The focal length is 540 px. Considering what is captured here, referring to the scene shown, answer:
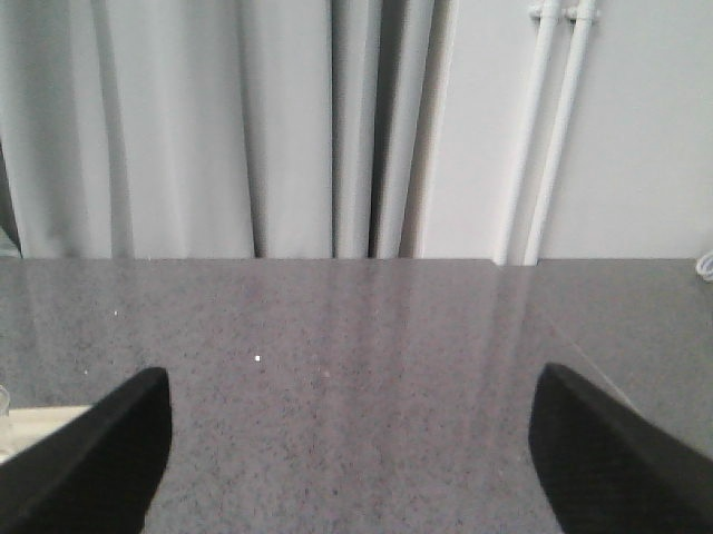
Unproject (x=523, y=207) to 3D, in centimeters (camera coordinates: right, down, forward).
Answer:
(22.9, -6.7, 77.0)

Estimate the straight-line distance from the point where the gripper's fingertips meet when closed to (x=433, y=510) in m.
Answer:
0.312

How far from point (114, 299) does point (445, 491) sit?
0.421 m

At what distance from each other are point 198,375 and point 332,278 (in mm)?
249

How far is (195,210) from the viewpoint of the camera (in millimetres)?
711

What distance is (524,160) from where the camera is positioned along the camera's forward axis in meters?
0.734

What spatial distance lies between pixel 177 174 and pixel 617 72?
589 millimetres

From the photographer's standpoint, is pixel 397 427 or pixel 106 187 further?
pixel 106 187

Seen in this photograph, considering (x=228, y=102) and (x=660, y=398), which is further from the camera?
(x=228, y=102)

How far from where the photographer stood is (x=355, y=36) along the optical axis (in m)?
0.652

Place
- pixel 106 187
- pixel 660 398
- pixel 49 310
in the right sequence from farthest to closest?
1. pixel 106 187
2. pixel 49 310
3. pixel 660 398

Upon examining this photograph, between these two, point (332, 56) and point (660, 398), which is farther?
point (332, 56)

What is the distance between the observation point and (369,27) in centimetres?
64.8

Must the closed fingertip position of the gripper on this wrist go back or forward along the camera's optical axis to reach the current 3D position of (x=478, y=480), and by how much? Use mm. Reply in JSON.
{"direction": "forward", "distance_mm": 299}

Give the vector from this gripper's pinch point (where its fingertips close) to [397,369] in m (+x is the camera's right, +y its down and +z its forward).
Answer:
(0.035, 0.081, 0.419)

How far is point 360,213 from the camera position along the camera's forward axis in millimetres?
748

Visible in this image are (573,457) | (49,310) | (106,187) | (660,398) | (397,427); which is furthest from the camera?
(106,187)

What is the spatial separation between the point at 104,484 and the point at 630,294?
30.29 inches

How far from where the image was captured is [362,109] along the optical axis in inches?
27.06

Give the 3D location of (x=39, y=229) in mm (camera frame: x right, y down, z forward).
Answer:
(-403, -32, 690)

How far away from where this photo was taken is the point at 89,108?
2.191 feet

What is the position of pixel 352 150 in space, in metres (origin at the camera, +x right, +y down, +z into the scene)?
(-0.010, -0.136, 0.708)

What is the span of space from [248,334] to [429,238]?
1.044 ft

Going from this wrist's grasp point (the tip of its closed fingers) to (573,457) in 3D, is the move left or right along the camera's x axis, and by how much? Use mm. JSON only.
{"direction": "right", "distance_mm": 38}

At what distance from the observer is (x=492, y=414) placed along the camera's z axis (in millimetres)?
487

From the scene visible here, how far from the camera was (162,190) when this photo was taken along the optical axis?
71.3 cm

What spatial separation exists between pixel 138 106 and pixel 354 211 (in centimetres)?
30.0
